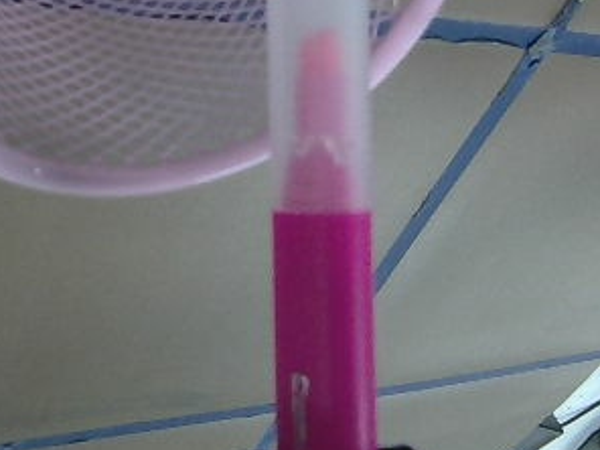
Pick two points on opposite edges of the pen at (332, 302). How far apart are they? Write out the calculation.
Real span: about 1.4 cm
Edge pixels: (274, 304), (373, 302)
Span in pixels = sqrt((373 - 274)^2 + (304 - 302)^2) = 99 px
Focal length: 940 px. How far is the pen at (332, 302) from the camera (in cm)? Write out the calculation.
Depth = focal length * real span / span in pixels = 940 * 1.4 / 99 = 13.3 cm
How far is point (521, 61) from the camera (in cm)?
34.0
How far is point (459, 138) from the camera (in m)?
0.361
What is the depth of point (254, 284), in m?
0.387
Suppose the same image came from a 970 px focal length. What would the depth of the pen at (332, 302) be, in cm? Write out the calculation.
Depth = focal length * real span / span in pixels = 970 * 1.4 / 99 = 13.7 cm
